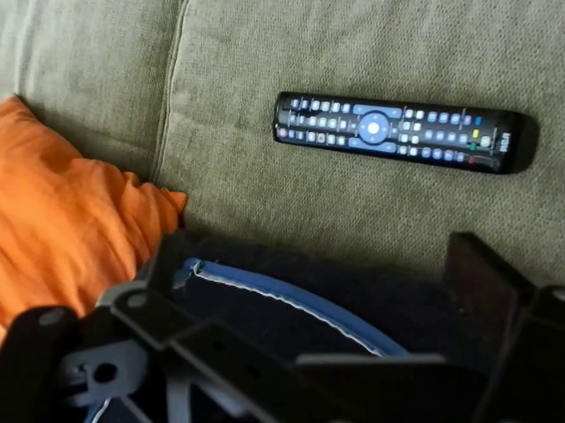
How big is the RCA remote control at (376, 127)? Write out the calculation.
Physical size ≈ 20.1 cm
Opposite edges: (275, 117), (533, 145)
Size in the image = √((533 - 275)² + (145 - 117)²) = 260 px
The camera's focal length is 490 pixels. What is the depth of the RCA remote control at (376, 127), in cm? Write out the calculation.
Depth = focal length × physical size / size in the image = 490 × 20.1 / 260 = 37.9 cm
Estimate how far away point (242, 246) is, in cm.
41.5
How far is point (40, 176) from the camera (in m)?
0.517
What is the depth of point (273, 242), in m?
0.481
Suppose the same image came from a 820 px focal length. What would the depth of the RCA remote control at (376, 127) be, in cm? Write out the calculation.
Depth = focal length × physical size / size in the image = 820 × 20.1 / 260 = 63.4 cm
